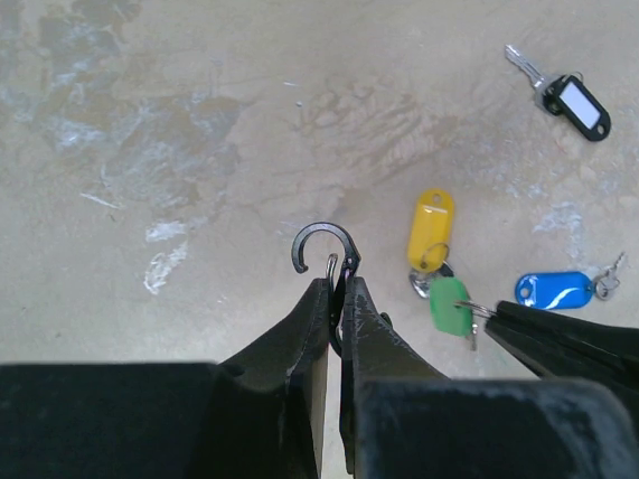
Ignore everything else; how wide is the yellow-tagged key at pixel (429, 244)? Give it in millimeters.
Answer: 23 millimeters
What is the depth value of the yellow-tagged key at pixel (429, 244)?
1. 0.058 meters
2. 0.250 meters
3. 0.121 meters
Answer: 2
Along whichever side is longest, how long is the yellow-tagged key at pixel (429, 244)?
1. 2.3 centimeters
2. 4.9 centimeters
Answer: 2
